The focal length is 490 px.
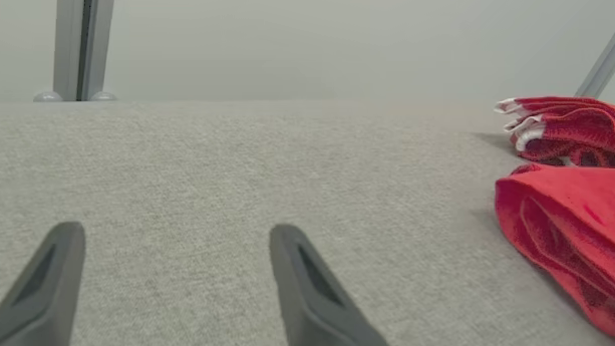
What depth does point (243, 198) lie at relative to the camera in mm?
233

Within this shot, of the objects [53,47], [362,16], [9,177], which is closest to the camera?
[9,177]

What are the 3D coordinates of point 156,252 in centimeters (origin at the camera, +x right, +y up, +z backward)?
(-5.7, -3.0, -17.9)

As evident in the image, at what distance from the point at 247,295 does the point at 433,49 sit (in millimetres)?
807

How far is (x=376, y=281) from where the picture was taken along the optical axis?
210mm

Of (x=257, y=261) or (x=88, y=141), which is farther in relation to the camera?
(x=88, y=141)

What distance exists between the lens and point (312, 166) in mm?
287

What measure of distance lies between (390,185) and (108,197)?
0.530ft

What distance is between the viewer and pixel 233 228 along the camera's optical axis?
20.9cm

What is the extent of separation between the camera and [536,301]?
9.38 inches

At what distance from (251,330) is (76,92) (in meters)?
0.518

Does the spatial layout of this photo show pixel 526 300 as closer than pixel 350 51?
Yes

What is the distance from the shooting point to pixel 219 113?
32.6cm

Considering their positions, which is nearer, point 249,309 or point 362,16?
point 249,309

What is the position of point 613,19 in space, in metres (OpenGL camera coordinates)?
(0.620, 0.315, -1.176)

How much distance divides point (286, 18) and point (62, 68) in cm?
31.2

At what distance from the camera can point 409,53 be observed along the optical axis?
0.880 metres

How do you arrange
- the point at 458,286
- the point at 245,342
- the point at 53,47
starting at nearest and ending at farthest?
the point at 245,342 < the point at 458,286 < the point at 53,47

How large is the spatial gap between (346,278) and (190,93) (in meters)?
0.527

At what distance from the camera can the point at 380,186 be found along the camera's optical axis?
0.949 feet

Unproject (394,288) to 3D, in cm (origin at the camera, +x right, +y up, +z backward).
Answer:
(3.5, -4.7, -21.0)

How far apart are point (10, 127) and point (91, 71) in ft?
1.215

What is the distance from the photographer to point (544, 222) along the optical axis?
267 millimetres
